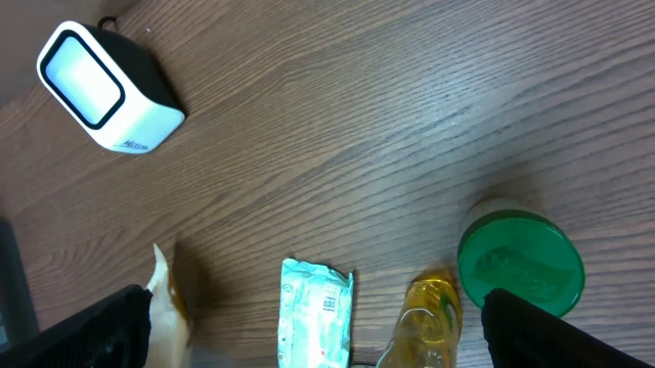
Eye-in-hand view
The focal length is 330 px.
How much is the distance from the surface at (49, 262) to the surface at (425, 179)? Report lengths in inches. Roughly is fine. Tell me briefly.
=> About 23 in, straight-line.
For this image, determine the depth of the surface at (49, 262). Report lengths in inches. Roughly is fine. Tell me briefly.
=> 21 in, roughly.
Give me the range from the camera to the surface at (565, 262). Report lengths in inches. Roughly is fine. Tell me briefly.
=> Somewhere near 7 in.
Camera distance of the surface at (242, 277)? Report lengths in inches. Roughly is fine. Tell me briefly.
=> 15 in or so.
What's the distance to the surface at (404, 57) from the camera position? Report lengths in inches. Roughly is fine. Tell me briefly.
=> I'd say 11 in.
